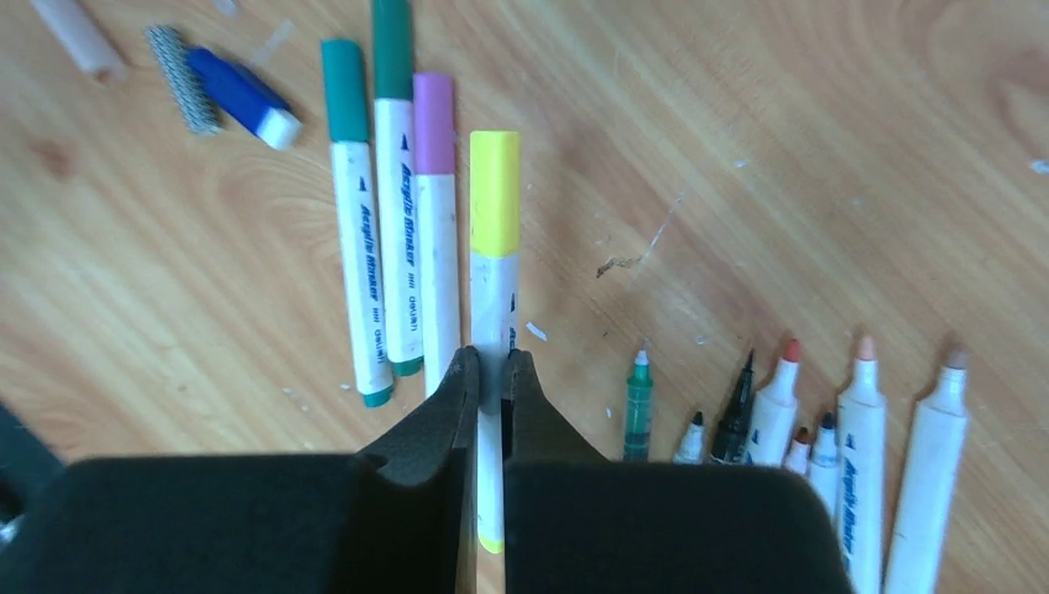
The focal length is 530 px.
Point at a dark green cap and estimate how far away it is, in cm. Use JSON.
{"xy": [384, 25], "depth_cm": 16.1}
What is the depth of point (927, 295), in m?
0.16
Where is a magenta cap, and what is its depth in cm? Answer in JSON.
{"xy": [434, 104], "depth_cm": 16.4}
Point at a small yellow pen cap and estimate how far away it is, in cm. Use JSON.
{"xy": [492, 145], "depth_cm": 12.4}
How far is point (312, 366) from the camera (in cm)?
20.5
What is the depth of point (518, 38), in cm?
16.2
